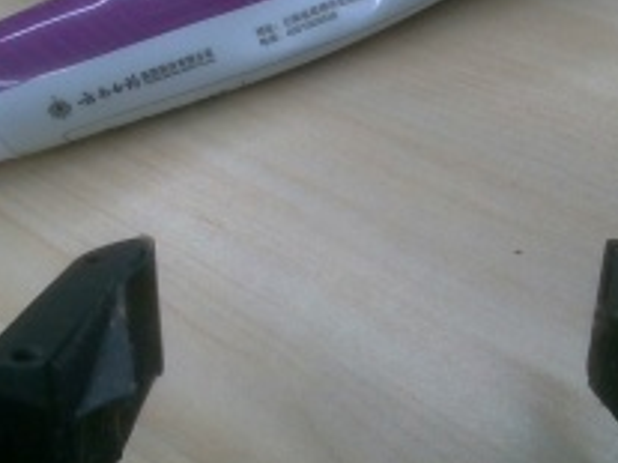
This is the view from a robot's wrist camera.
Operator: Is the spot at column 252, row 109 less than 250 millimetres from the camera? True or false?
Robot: True
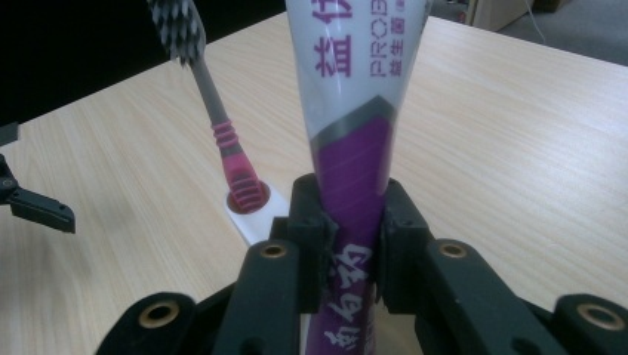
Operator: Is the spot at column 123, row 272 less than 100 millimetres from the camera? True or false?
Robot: False
